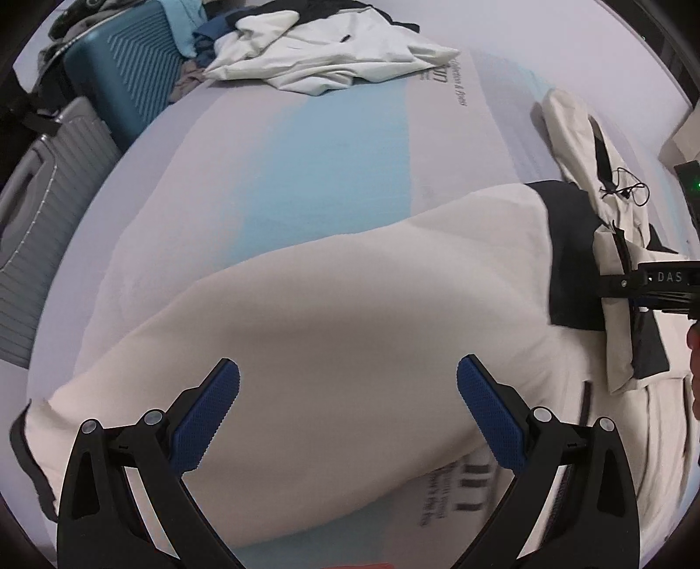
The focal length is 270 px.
1. Compute the depth of the bed at <306, 153> in camera coordinates.
Approximately 25.6 cm
2. Compute the depth of the jacket at <350, 315> in camera coordinates.
Approximately 17.2 cm
3. Compute the depth of the spot at <435, 281> in camera coordinates.
Approximately 19.8 cm
